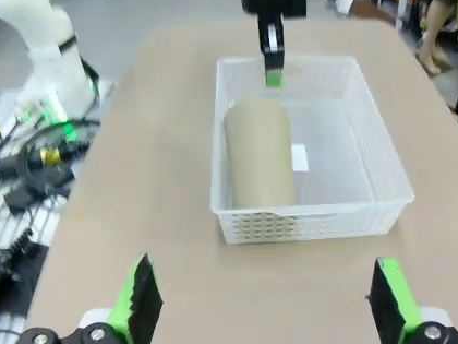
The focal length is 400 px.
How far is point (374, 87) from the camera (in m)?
0.684
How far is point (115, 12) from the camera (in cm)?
320.7
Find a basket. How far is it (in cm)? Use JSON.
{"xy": [313, 222], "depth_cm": 41.4}
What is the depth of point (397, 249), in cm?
43.0
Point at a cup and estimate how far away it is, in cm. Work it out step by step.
Position in the image: (258, 153)
Edges: (227, 156), (291, 151)
Apparent size = √((291 − 227)² + (156 − 151)²) = 64 px
Actual size ≈ 7.5 cm
Distance from the camera = focal length × actual size / apparent size = 400 × 7.5 / 64 = 46.9 cm
